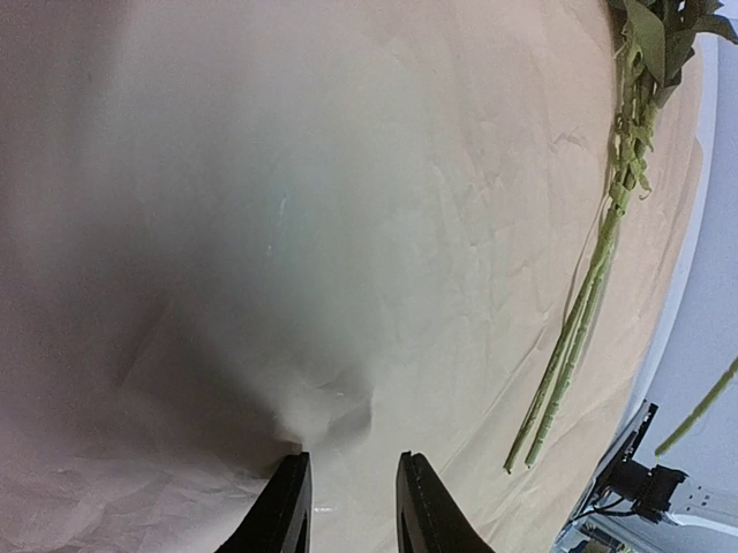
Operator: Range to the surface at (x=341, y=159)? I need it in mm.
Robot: around 73mm
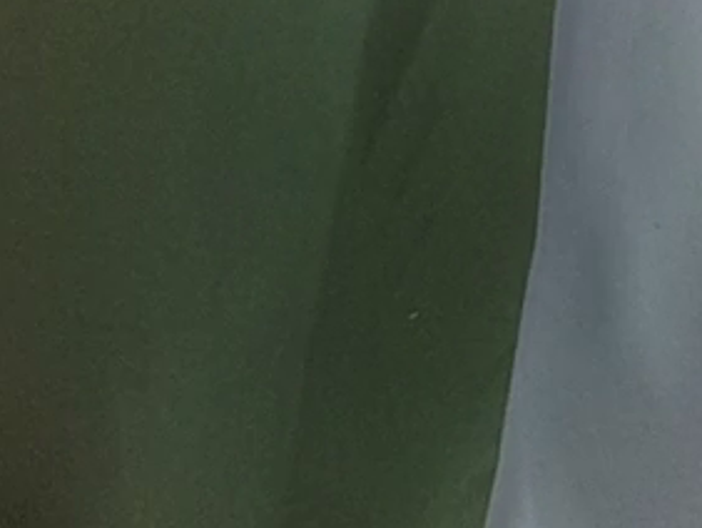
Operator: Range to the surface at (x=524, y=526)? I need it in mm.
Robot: around 365mm
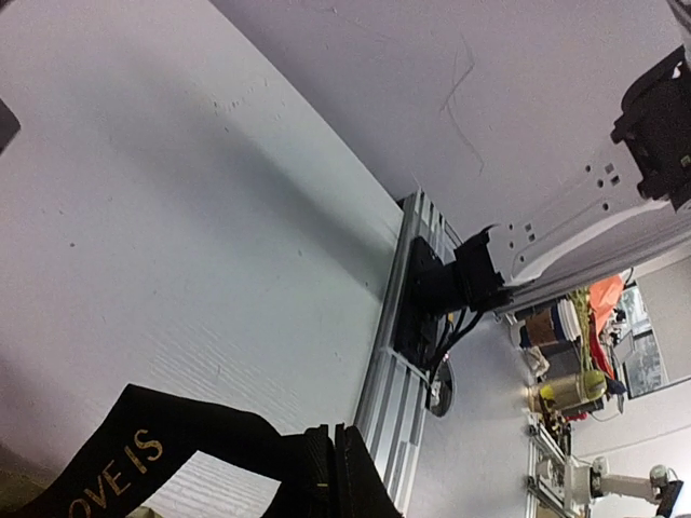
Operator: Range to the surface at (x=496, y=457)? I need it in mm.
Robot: around 504mm
